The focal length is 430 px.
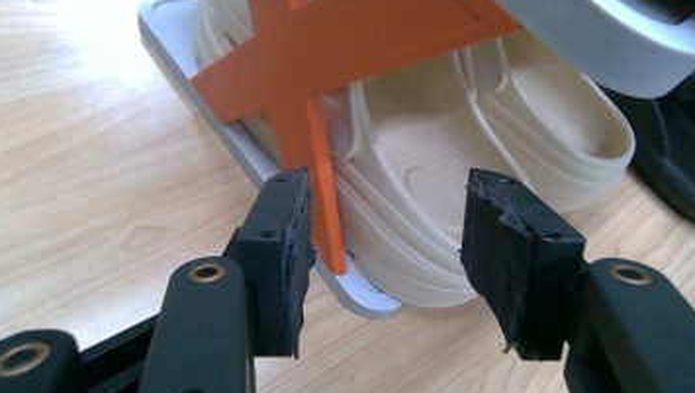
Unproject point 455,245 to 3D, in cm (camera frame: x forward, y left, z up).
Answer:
(18.0, -4.5, -2.1)

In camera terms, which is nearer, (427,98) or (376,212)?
(376,212)

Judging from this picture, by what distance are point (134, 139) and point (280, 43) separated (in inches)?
4.60

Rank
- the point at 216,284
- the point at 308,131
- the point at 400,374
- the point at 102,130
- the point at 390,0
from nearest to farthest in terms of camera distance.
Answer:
the point at 216,284 < the point at 390,0 < the point at 308,131 < the point at 400,374 < the point at 102,130

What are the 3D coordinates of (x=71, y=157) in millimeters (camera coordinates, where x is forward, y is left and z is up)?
(217, 142, 20)

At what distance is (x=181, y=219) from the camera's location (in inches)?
8.50

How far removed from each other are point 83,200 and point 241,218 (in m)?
0.076

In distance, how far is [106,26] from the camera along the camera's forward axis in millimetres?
271

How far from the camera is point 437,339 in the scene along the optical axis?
0.729ft

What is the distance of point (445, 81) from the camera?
22.9 cm

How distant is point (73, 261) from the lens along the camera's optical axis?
191mm

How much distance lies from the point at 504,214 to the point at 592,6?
0.044m

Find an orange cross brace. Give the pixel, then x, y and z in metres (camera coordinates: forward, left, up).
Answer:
(343, 42), at (0.140, 0.001, 0.051)

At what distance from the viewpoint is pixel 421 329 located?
0.730ft

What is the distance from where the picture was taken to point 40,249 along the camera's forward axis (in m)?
0.189

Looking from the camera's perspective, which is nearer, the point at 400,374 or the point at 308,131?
the point at 308,131

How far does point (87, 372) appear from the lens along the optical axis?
6.2 cm

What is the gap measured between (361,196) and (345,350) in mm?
76
